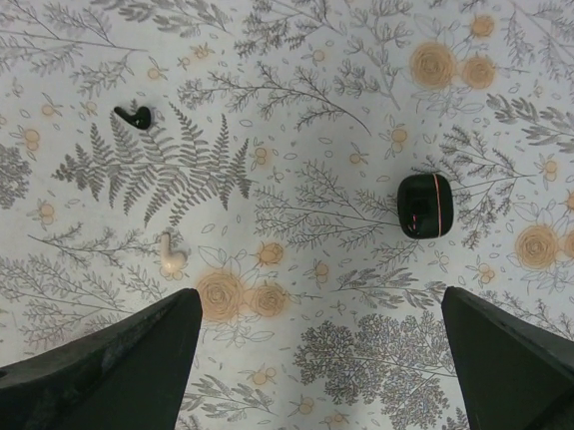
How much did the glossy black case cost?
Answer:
Can't tell from the photo.
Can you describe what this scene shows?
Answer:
A glossy black rounded case and two small earbud-shaped items, one black and one pale, lie spread out on a surface printed with plants. Two dark gripper fingers reach in from the lower corners.
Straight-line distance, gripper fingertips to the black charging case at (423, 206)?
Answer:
8.6 inches
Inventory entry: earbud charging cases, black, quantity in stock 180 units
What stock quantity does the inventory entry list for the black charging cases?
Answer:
The entry lists 180 units in stock.
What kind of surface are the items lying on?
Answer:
They are on a pale surface printed with grey ferns, leafy sprigs and orange-tan round flowers.
